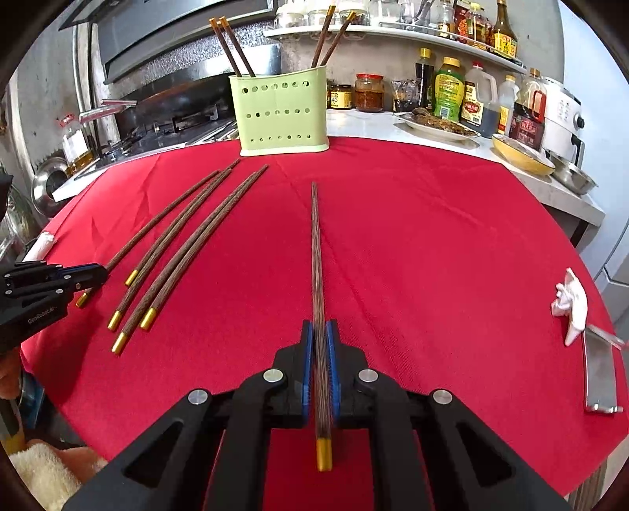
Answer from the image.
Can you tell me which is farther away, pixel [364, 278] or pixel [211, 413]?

Pixel [364, 278]

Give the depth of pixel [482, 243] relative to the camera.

18.3 cm

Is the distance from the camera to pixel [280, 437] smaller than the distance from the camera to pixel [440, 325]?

Yep

